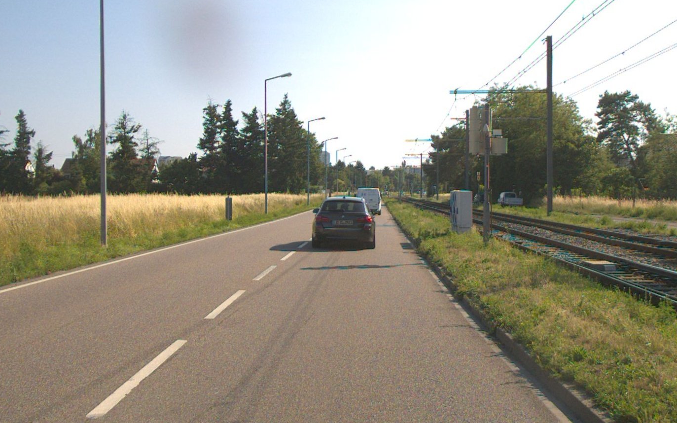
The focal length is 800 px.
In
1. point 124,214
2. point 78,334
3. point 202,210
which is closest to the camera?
point 78,334

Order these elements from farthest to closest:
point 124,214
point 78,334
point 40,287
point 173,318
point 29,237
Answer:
point 124,214
point 29,237
point 40,287
point 173,318
point 78,334

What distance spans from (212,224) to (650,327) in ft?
92.8

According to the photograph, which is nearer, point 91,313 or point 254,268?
point 91,313

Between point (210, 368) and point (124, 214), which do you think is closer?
point (210, 368)

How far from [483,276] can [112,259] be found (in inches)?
374

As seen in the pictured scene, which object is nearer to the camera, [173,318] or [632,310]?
[632,310]

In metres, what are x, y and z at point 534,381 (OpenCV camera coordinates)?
(1.67, 1.38, 6.82)

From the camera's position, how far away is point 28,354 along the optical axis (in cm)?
780

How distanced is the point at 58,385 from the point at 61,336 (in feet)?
7.66

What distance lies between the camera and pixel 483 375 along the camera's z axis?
6.85 meters

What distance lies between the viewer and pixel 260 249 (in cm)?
2268

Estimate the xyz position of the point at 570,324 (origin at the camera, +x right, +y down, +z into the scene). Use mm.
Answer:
(2376, 1102, 8136)

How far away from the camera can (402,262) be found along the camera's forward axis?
62.2 ft

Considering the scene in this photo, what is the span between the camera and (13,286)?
13326 mm

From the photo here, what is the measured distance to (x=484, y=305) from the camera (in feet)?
35.0

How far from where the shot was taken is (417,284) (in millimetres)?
14275

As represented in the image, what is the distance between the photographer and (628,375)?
602 centimetres

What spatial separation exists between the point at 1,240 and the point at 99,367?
10896 mm

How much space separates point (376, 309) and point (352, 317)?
0.85 meters

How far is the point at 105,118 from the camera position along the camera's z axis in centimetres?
2044

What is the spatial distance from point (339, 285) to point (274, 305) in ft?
9.25

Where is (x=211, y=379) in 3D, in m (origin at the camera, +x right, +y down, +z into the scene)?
(-1.08, 1.35, 6.78)
